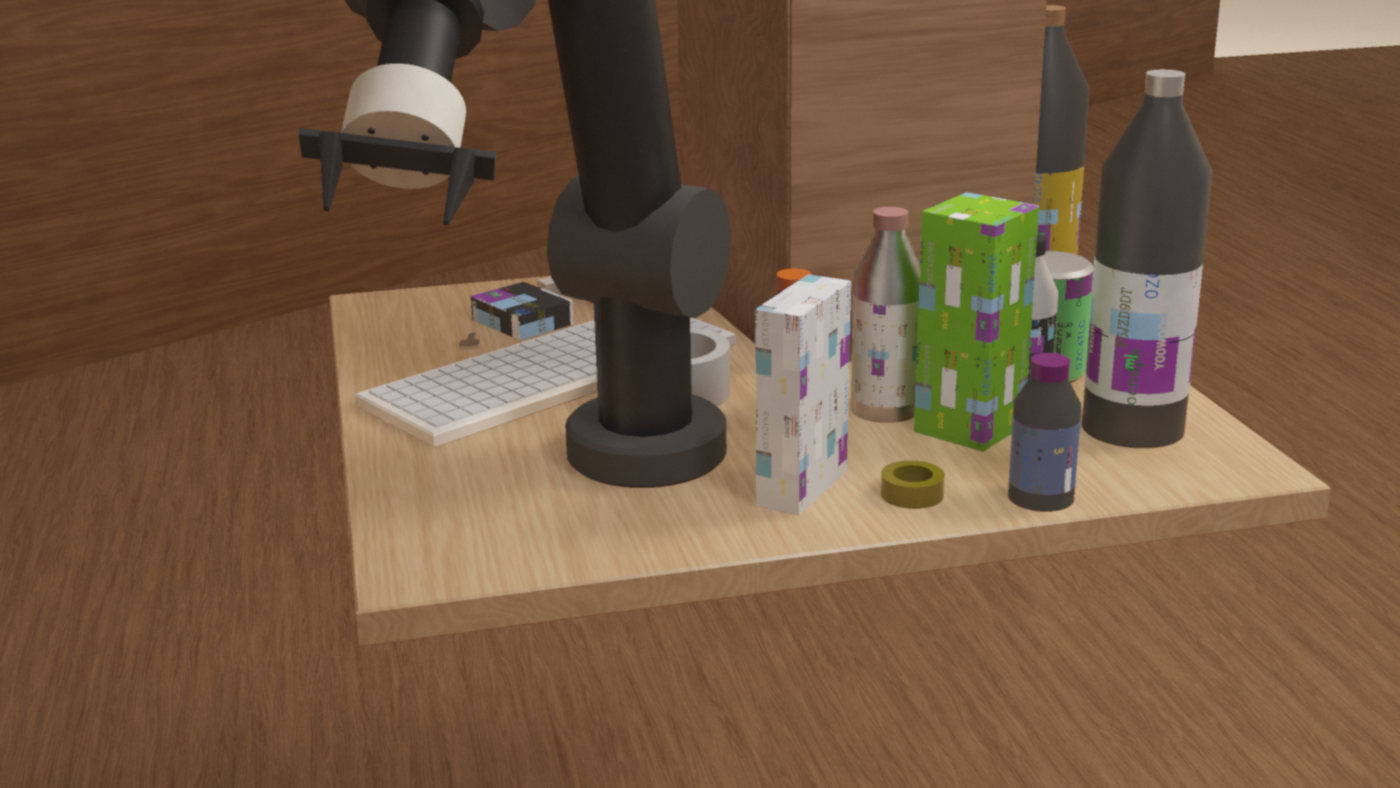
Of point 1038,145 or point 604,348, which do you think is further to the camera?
point 1038,145

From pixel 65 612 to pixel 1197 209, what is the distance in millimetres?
1981

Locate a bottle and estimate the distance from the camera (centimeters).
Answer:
[885,323], 141.7 centimeters

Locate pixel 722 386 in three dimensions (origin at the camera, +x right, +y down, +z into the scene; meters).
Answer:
(0.021, -0.007, 1.492)

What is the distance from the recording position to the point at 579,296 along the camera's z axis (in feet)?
4.362

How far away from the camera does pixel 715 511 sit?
1297mm

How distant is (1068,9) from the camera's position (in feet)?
18.376

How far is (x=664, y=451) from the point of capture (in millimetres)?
1325

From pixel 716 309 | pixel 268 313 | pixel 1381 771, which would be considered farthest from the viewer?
pixel 268 313

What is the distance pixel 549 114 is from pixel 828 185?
2.856 m

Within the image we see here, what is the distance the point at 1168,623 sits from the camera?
252.6cm

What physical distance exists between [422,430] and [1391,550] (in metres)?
1.927

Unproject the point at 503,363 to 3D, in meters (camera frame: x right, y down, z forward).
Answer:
(-0.187, -0.029, 1.556)

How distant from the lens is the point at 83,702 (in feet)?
7.782

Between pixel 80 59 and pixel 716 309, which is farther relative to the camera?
pixel 80 59

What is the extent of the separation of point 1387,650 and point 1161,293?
53.64 inches

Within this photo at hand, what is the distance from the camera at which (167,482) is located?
10.030 feet

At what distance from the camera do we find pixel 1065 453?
4.165ft
